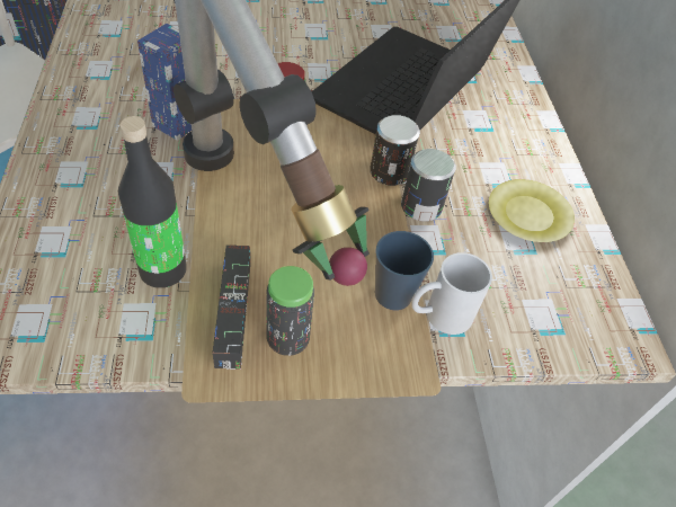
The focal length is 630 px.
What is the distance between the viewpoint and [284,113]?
0.814m

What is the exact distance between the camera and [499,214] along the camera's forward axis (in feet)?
3.705

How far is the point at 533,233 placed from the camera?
1110 millimetres

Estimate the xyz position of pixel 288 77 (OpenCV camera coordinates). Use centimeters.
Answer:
(-6.6, -23.6, 84.1)

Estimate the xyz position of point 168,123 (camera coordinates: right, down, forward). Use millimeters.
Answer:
(-319, -245, 1171)

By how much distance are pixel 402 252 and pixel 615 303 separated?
0.358 m

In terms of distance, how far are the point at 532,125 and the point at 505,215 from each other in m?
0.279

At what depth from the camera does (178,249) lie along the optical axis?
945 mm

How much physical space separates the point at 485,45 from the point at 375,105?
244mm

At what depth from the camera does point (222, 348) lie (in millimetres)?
876

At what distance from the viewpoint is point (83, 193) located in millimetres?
1091

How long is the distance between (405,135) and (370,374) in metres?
0.417

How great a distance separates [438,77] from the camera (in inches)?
43.12

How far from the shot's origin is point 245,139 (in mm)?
1212

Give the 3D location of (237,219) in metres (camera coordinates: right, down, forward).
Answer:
(-0.174, -0.059, 1.085)

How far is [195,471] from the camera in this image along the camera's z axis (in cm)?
167.5

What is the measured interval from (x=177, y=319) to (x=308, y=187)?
0.294 m

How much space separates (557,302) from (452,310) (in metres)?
0.210
